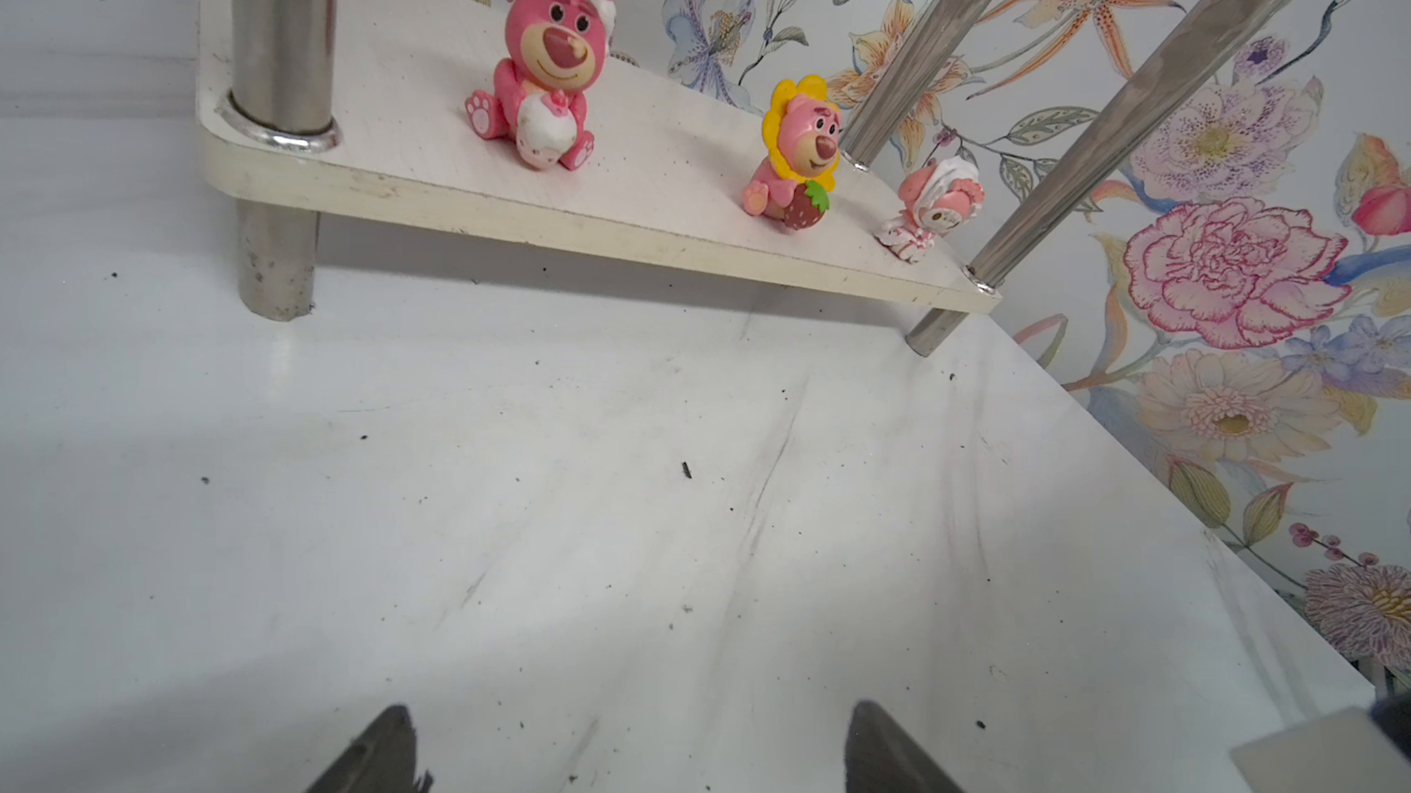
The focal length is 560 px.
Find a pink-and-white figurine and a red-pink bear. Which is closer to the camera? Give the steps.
Pink-and-white figurine: pixel (944, 195), depth ≈ 34.3 cm
Red-pink bear: pixel (561, 15), depth ≈ 19.6 cm
Comparison: 19.6 < 34.3
Answer: red-pink bear
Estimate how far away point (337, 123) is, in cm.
17.8
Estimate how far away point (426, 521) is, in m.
0.180
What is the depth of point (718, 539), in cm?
23.3
